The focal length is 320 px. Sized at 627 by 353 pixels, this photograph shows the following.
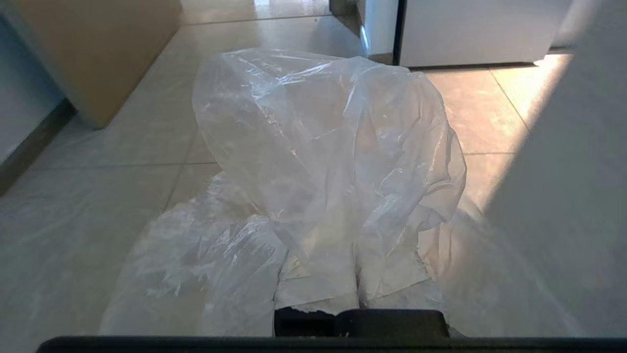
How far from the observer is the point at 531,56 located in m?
1.348

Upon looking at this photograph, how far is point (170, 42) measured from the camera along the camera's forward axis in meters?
1.799

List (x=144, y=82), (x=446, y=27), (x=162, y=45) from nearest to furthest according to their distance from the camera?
(x=446, y=27) < (x=144, y=82) < (x=162, y=45)

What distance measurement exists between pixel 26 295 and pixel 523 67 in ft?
6.271

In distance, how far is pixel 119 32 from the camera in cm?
138.7

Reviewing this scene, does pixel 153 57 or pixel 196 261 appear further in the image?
pixel 153 57

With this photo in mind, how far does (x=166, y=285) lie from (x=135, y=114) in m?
0.857

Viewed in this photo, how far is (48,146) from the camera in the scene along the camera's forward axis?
1.233 m

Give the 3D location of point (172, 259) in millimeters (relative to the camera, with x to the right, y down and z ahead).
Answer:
(-381, 215, 848)

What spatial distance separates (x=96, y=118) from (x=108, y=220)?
1.681 ft

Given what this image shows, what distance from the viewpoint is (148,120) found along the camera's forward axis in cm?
130.1

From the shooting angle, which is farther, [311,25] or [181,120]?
[311,25]

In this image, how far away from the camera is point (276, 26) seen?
6.101 feet

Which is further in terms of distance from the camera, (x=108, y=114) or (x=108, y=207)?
(x=108, y=114)

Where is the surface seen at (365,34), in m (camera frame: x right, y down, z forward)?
(0.238, -0.680, 1.499)

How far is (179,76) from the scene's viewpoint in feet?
5.035

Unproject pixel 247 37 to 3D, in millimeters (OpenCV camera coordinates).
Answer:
(-376, -784, 1770)

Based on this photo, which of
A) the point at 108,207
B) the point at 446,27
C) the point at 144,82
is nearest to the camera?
the point at 108,207

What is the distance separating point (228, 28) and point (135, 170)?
117.1 cm

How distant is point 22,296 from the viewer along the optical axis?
814 mm

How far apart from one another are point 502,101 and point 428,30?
405 mm

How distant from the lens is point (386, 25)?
1308mm

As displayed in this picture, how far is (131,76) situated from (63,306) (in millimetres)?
1051
